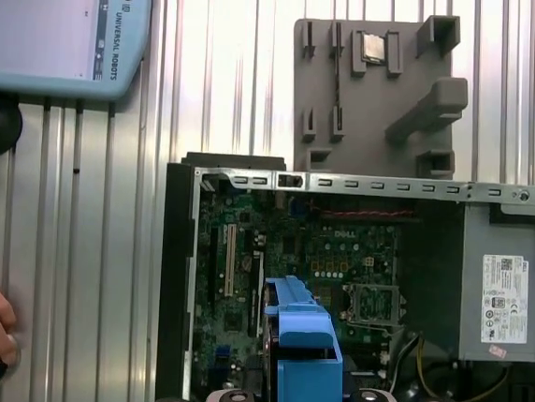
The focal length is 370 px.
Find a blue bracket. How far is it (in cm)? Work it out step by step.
Position in the image: (309, 383)
Edges: (277, 364), (341, 357)
Span in pixels = √((341 - 277)² + (364 - 357)²) = 64 px
Real span ≈ 2.1 cm
Depth = focal length · real span / span in pixels = 370 · 2.1 / 64 = 12.1 cm
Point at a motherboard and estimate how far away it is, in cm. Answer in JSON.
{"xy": [336, 244], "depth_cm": 46.2}
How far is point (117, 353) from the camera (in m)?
0.463
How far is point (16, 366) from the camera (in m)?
0.453
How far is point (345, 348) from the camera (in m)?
0.455
